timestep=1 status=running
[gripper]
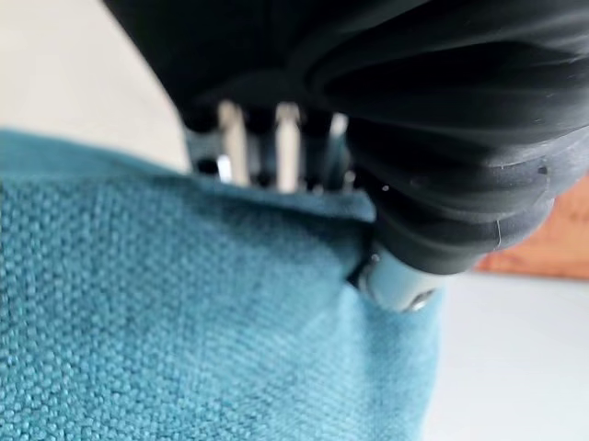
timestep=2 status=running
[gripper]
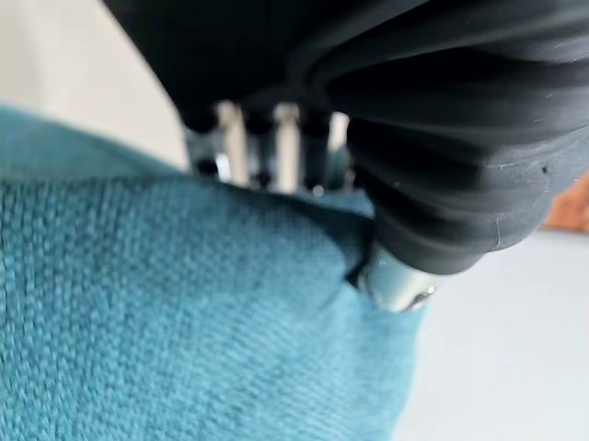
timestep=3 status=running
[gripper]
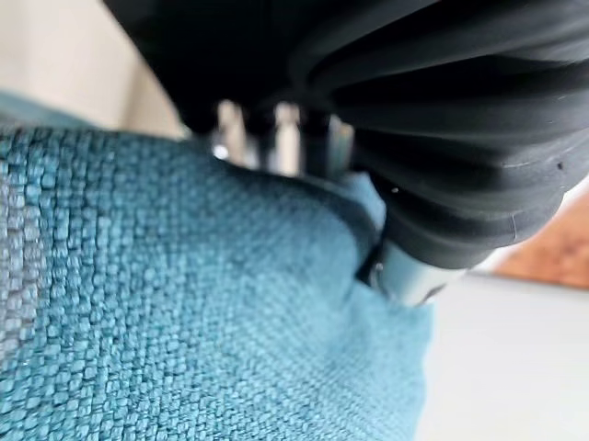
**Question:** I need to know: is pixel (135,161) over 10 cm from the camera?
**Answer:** No

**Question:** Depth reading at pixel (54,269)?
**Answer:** Approximately 6.7 cm

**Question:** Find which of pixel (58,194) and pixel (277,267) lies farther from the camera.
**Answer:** Pixel (277,267)

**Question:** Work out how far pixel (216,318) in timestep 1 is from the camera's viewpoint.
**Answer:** Approximately 8.7 cm

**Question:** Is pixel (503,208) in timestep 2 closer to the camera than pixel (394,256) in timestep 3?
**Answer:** Yes

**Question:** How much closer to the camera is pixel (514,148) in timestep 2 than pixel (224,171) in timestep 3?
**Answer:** 3.5 cm

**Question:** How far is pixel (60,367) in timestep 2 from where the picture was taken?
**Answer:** Approximately 7.1 cm

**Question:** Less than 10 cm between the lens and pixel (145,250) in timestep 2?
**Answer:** Yes

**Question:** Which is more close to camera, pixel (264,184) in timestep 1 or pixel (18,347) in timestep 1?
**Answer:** Pixel (18,347) in timestep 1

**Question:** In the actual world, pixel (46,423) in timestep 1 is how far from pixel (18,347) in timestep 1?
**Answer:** Approximately 2.0 cm

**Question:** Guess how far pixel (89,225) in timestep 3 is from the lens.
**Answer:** Approximately 6.9 cm

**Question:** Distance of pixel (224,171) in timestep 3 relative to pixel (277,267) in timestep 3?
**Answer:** Approximately 3.3 cm

